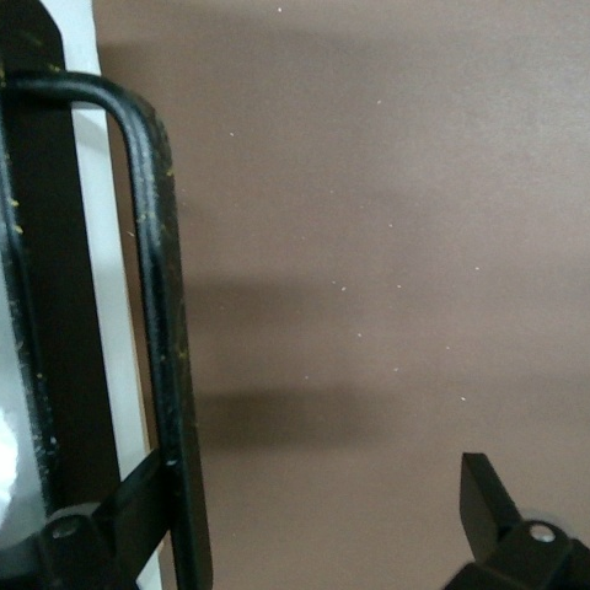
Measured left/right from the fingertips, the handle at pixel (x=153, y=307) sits 4.2 cm left.
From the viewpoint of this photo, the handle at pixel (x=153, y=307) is 12.5 cm away.
